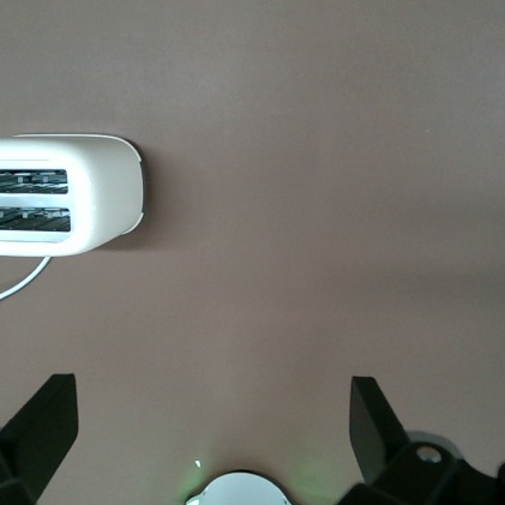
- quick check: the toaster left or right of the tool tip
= left
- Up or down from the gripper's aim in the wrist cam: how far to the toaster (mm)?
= up 67
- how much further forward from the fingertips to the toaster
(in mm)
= 355
